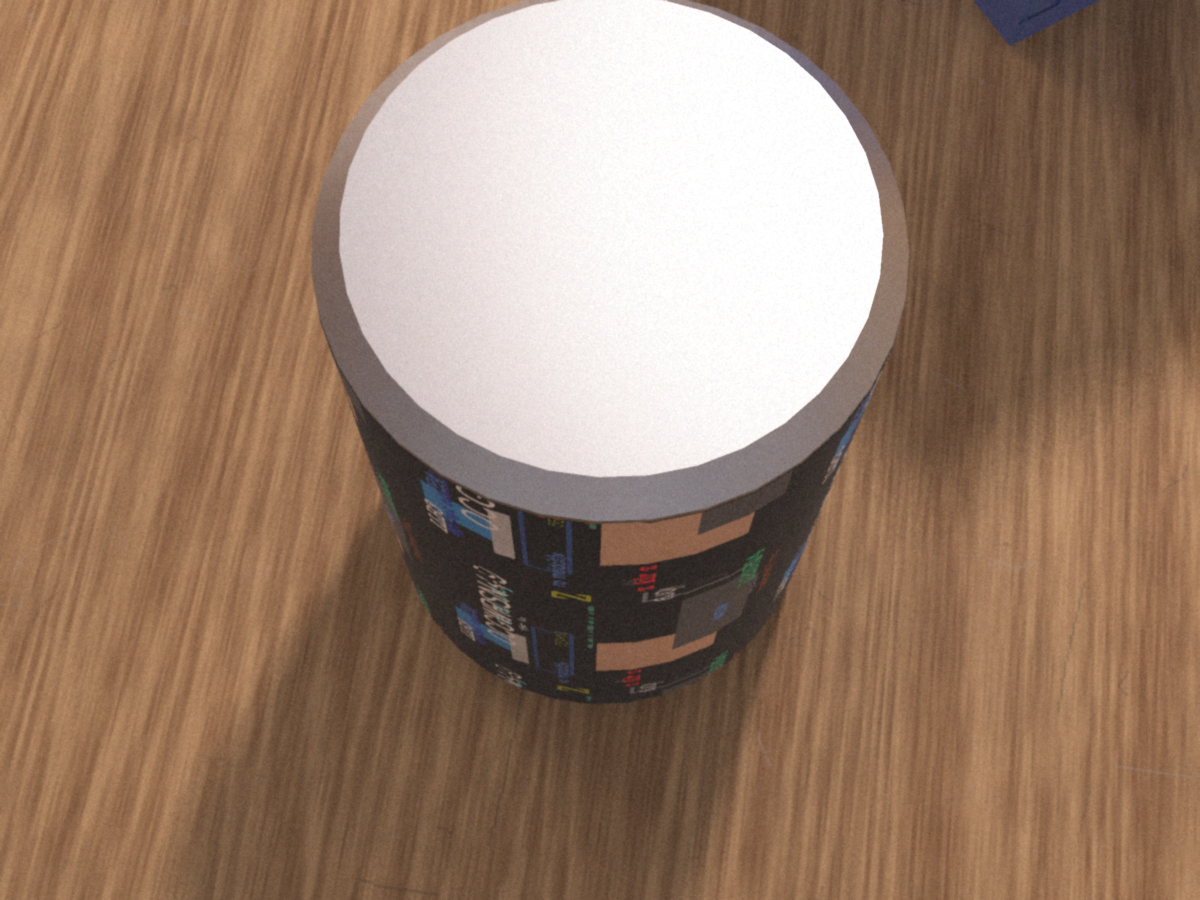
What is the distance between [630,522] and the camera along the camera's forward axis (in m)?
0.18

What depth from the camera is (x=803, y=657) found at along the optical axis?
287mm

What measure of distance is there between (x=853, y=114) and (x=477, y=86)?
4.8cm

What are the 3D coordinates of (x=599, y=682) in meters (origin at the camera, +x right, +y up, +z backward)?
(0.000, -0.038, -0.263)

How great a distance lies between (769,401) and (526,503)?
0.100ft

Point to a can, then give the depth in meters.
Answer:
(607, 328), 0.189 meters

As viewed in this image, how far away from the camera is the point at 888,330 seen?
0.631 feet

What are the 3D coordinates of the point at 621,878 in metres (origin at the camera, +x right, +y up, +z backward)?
(0.004, -0.073, -0.273)

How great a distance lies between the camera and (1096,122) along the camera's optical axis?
0.33 m

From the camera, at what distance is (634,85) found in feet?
0.66

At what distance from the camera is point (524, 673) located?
26.7 cm

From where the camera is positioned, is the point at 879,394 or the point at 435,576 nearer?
the point at 435,576

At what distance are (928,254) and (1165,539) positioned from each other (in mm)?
71

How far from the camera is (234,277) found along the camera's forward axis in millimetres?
313

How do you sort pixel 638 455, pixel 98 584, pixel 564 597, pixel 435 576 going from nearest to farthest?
1. pixel 638 455
2. pixel 564 597
3. pixel 435 576
4. pixel 98 584

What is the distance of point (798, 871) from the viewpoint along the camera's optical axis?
0.898 ft

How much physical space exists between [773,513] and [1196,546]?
0.425ft

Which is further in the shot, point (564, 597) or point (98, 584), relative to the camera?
point (98, 584)
